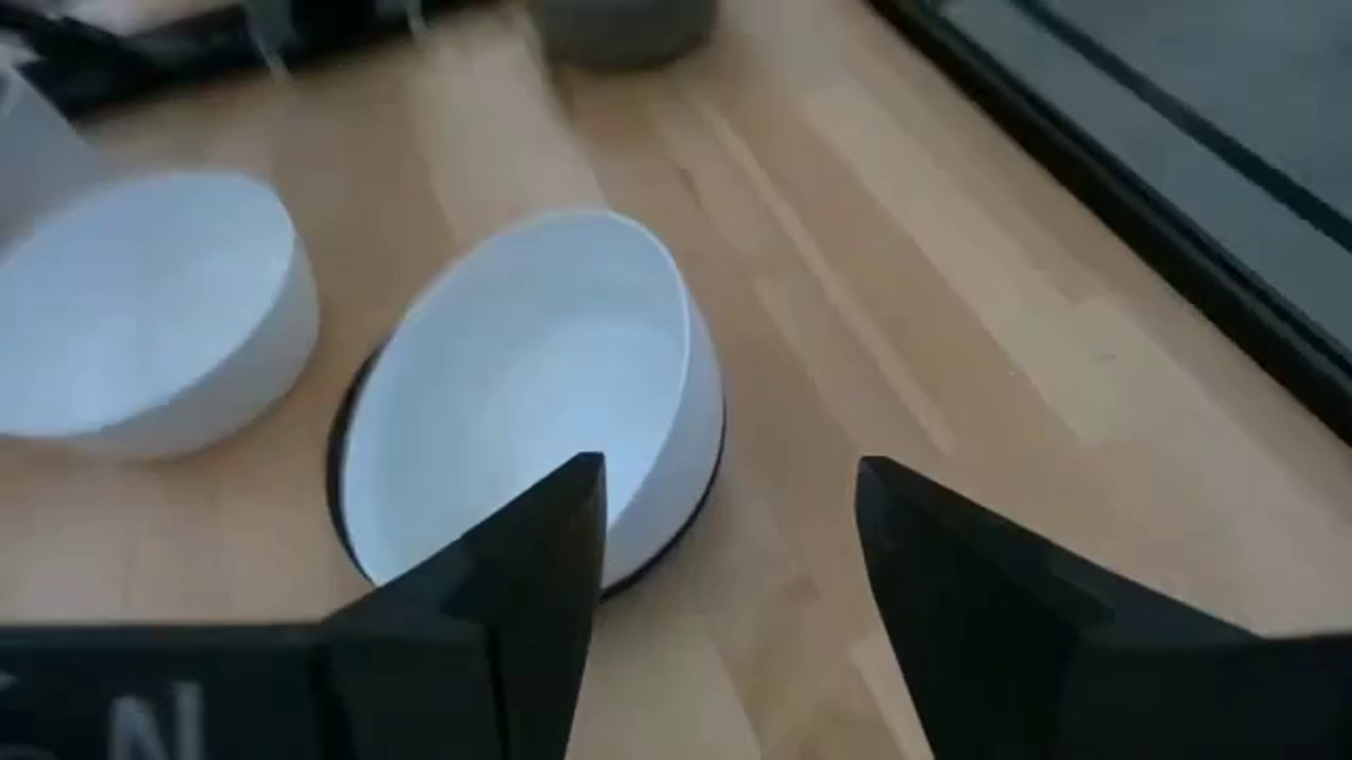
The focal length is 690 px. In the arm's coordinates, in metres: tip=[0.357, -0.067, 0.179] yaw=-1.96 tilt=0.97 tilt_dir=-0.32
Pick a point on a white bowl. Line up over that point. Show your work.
White bowl: pixel (157, 283)
Where the gripper would land: (754, 704)
Gap right in the picture ≈ -0.324 m
Gap up in the picture ≈ 0.217 m
Picture right, in the arm's axes = (cos(yaw), sin(yaw)) = (cos(-1.96), sin(-1.96)) = (-0.379, -0.925)
Picture up, in the arm's axes = (-sin(yaw), cos(yaw)) = (0.925, -0.379)
Move = gap right · picture right + gap up · picture up = -0.324 · (-0.379, -0.925) + 0.217 · (0.925, -0.379) = (0.324, 0.217) m
Target = tip + move = (0.357, -0.067) + (0.324, 0.217) = (0.681, 0.150) m
Distance to move = √(0.324² + 0.217²) = 0.390 m
Lined up already (within 0.02 m)? 0.390 ≥ 0.02, so no
